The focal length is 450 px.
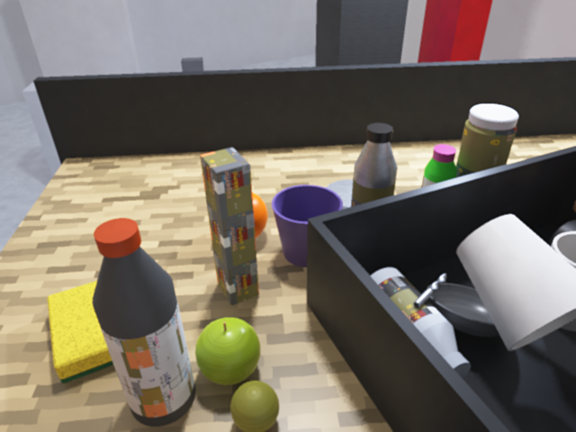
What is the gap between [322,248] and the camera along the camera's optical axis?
17.41 inches

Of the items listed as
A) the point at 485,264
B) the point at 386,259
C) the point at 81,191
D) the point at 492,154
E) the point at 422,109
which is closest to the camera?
the point at 485,264

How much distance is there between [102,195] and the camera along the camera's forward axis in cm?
72.9

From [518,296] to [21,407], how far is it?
0.459 m

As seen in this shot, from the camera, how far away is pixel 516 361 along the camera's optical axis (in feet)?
1.487

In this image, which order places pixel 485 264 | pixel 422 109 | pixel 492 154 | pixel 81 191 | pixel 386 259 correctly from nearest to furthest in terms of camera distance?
pixel 485 264
pixel 386 259
pixel 492 154
pixel 81 191
pixel 422 109

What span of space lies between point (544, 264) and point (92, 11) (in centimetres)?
273.1

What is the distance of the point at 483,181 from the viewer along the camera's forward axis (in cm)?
53.0

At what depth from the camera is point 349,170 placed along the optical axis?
0.787m

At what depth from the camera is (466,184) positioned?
0.519 metres

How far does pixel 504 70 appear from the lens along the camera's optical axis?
0.813 m

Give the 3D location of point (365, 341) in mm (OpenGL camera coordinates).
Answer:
(70, -112, -403)

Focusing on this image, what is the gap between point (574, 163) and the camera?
1.936 ft

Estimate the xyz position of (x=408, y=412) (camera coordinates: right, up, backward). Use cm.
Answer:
(9.7, -15.8, -36.3)

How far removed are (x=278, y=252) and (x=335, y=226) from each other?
0.156 m

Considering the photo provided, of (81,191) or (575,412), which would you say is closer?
(575,412)

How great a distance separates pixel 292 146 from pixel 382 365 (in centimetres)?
54.9

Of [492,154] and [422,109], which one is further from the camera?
[422,109]

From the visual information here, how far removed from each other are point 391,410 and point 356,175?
10.71 inches

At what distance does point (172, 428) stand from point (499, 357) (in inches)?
12.82

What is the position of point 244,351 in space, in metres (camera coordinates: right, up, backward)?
(-0.040, -0.124, -0.412)

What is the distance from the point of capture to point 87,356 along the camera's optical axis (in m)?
0.438
